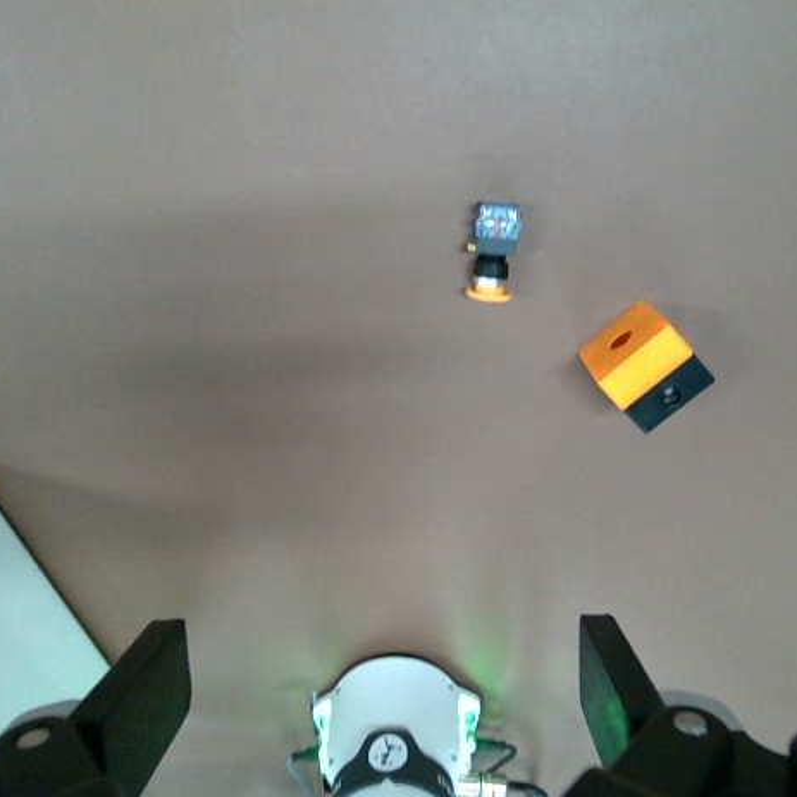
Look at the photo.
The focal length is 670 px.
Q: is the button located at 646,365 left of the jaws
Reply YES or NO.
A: NO
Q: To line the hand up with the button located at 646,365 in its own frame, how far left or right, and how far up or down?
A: right: 7.3 in and up: 1.3 in
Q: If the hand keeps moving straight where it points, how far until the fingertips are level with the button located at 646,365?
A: 14.3 in
